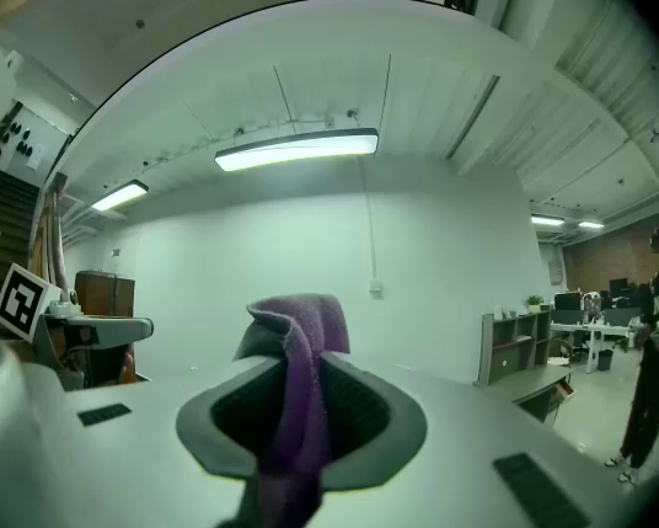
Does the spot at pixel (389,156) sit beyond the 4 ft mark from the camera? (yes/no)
yes
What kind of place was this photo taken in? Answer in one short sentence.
It was taken indoors, in an office-like room with pale walls and ceiling lights.
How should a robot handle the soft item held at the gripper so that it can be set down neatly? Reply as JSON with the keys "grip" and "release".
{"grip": "Keep a gentle but firm pinch on the fabric so it does not slip out.", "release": "Lower it until the hanging part rests on a surface, then open the jaws slowly."}
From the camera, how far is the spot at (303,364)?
around 0.3 ft
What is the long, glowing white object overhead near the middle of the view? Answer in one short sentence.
It is a ceiling light.
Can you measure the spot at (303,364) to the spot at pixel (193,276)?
around 6.7 ft
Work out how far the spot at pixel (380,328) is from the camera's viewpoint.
around 4.7 ft
